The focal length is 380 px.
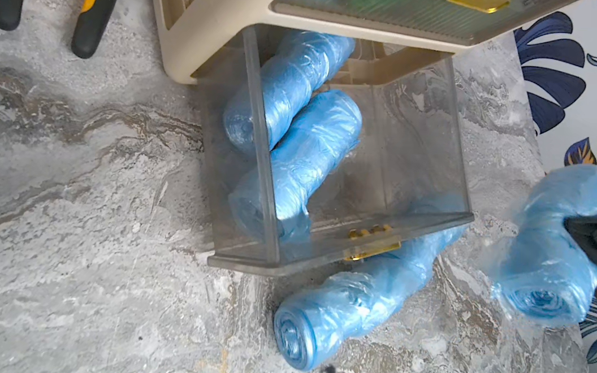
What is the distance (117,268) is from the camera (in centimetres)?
18.4

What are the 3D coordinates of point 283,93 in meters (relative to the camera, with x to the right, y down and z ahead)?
(-0.010, -0.048, 0.210)

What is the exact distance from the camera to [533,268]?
0.253m

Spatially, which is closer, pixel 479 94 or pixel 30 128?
pixel 30 128

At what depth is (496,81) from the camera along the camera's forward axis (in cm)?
55.0

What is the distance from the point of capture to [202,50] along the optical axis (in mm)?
187

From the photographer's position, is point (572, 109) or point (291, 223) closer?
point (291, 223)

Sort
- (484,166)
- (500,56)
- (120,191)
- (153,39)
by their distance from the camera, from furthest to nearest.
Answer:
1. (500,56)
2. (484,166)
3. (153,39)
4. (120,191)

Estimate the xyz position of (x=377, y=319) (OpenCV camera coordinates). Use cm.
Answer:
(4.9, 8.3, 26.2)

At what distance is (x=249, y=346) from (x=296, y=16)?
0.176m

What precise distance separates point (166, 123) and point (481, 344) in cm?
37.4

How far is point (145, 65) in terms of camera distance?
21.2cm

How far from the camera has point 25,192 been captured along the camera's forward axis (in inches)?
6.33

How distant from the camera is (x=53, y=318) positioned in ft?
0.529

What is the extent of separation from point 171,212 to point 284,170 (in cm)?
6.8

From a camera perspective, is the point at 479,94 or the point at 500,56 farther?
the point at 500,56

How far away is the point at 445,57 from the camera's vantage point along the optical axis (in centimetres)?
28.8

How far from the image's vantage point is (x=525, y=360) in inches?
18.66

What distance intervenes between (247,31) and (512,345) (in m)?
0.446

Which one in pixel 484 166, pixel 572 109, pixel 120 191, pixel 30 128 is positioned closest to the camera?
pixel 30 128

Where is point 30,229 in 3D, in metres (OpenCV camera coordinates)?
(-0.126, 0.019, 0.160)

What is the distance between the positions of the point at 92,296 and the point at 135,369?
4.2 centimetres

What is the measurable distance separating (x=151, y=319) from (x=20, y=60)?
0.140 m
